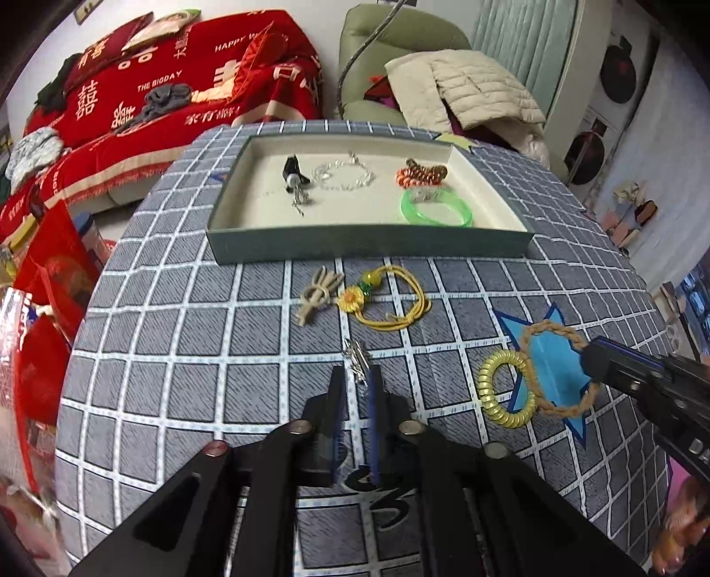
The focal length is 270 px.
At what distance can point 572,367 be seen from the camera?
0.586 ft

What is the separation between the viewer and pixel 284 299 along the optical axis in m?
0.19

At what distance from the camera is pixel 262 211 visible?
0.24 meters

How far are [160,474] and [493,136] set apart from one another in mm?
978

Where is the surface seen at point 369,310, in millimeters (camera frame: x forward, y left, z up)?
(191, -8, -5)

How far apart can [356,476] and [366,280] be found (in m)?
0.13

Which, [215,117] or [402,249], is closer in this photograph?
[402,249]

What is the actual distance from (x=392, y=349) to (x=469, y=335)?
0.06 metres

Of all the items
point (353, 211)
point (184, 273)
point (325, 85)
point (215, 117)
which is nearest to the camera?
point (184, 273)

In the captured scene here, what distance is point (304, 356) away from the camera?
0.544ft

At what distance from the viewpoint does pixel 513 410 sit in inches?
6.08

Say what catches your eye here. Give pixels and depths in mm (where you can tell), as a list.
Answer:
- flower bead [391, 306]: 195 mm
- braided tan cord ring [555, 328]
- chain [293, 171]
- rigid translucent green bangle [437, 209]
- orange-brown coil tie [420, 173]
- gold spiral coil tie [493, 400]

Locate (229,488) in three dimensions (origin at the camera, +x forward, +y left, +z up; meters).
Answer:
(0.059, 0.037, -0.053)

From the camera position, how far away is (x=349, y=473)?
12.7cm

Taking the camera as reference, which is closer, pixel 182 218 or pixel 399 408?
pixel 399 408

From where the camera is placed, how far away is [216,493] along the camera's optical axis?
0.170 feet

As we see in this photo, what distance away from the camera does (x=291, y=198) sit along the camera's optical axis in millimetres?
257
